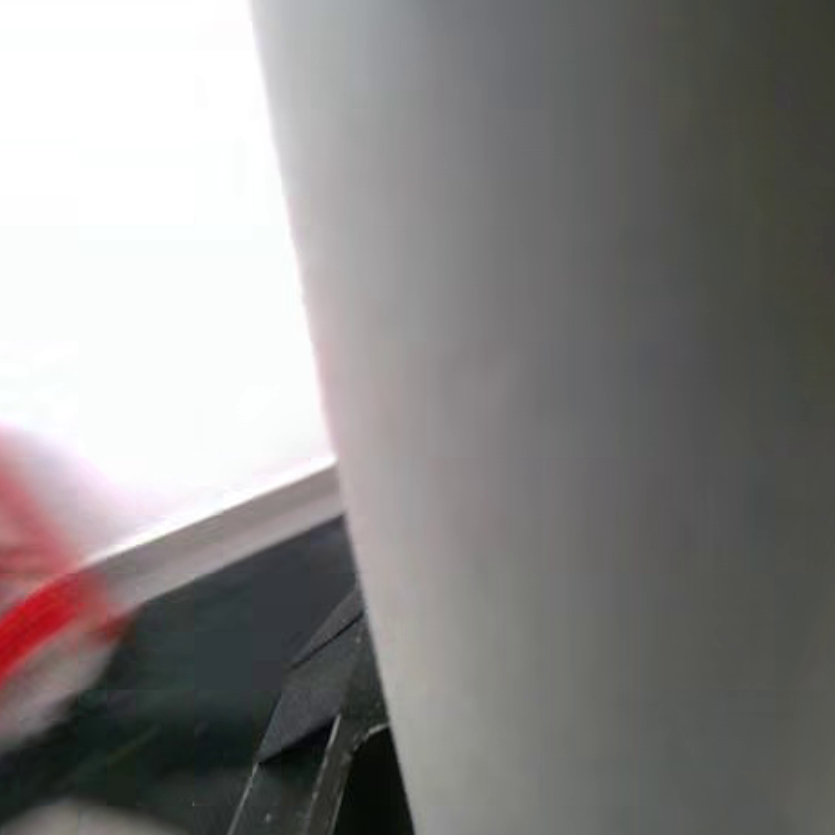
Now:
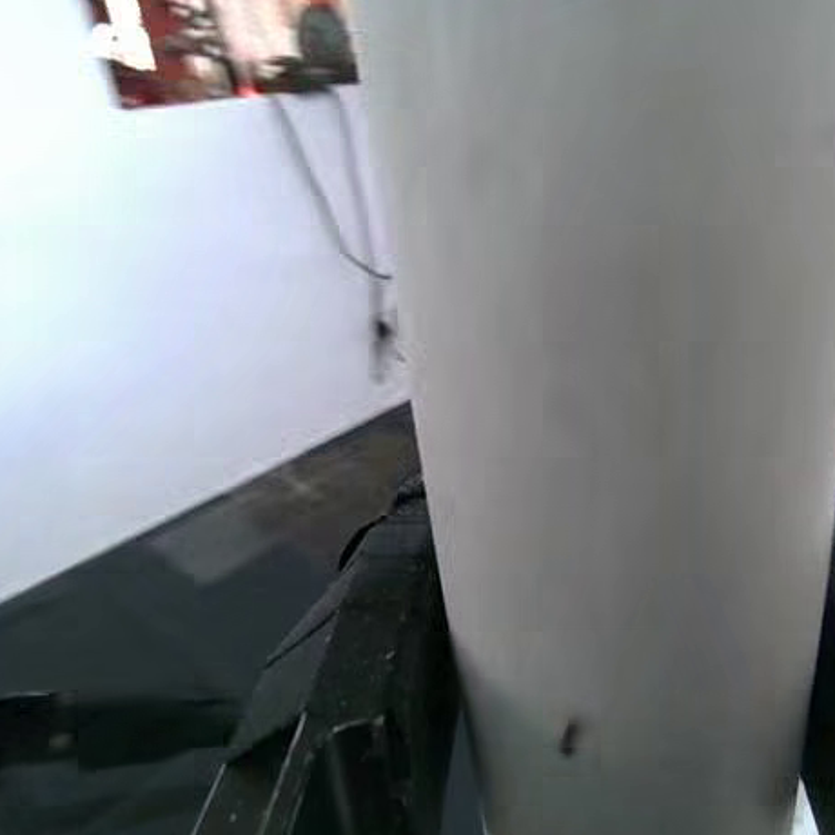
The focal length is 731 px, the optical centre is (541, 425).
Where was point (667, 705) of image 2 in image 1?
out of view
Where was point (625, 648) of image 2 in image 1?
out of view
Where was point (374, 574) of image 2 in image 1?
on the gripper
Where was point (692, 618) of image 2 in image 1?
out of view
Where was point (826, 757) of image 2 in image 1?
on the gripper
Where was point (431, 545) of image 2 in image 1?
on the gripper
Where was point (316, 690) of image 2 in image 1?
on the gripper
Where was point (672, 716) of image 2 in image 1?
out of view
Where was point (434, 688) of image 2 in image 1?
on the gripper
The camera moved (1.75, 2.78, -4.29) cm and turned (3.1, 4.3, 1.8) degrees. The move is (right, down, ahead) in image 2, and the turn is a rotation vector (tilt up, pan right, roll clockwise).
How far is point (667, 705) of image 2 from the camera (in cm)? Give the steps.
Match in image 1: out of view, so can't triangulate
Depth by eye: about 6.2 cm
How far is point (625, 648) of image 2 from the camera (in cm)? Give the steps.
Match in image 1: out of view, so can't triangulate
Depth by eye: about 6.0 cm
